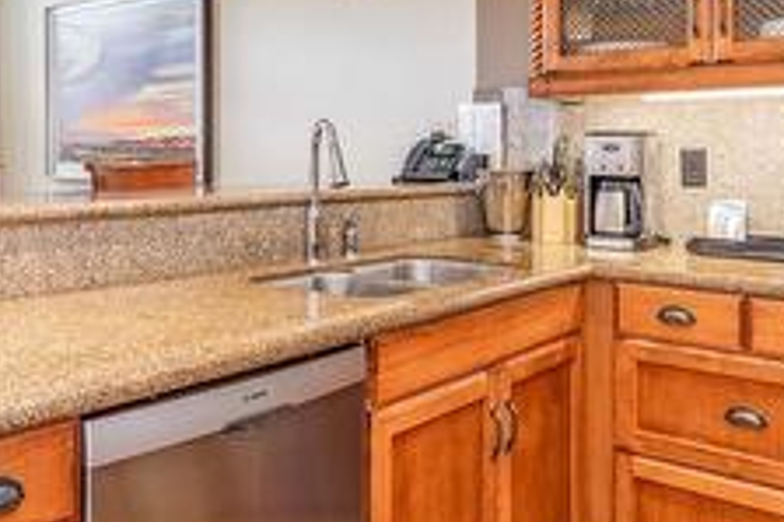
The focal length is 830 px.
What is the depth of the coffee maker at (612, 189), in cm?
266.0
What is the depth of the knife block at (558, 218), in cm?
275.0
